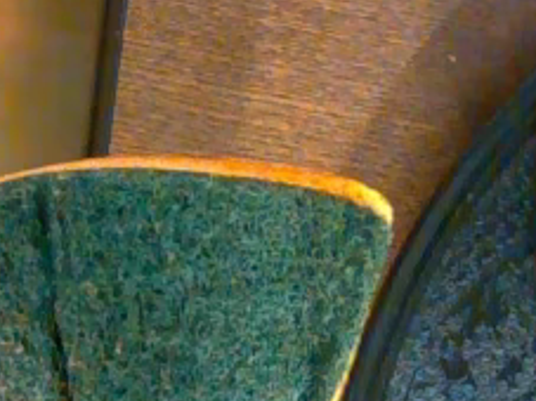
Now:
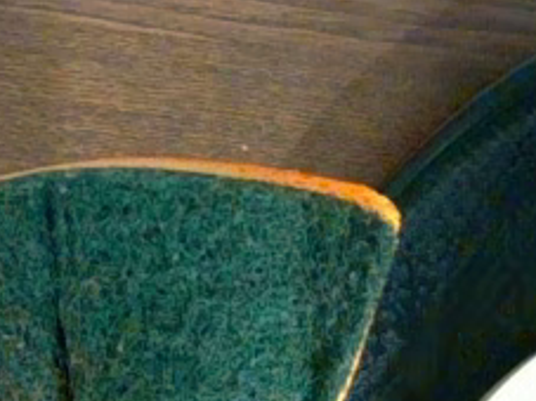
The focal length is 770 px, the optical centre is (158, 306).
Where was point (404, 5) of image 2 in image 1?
out of view
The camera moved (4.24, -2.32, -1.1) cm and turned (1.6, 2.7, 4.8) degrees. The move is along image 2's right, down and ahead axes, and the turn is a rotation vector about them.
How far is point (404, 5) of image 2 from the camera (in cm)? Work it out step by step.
Match in image 1: out of view, so can't triangulate
Depth by eye ≈ 24.1 cm
